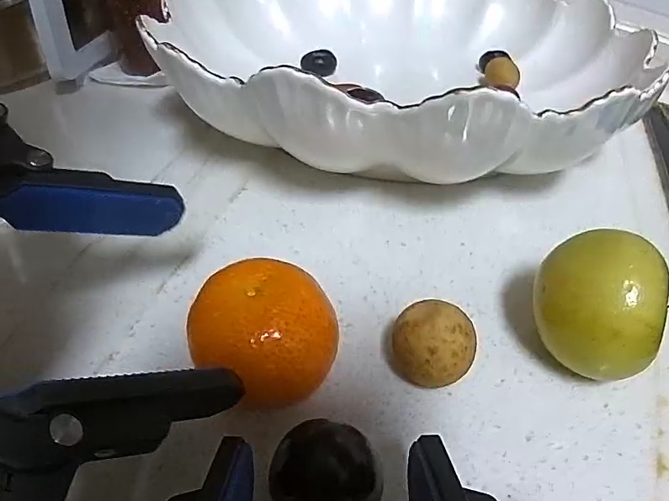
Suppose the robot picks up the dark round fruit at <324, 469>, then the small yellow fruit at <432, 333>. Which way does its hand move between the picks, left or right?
right
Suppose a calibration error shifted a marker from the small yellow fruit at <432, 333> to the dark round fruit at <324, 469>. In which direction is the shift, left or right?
left
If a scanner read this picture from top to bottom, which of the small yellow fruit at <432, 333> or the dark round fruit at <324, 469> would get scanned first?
the small yellow fruit
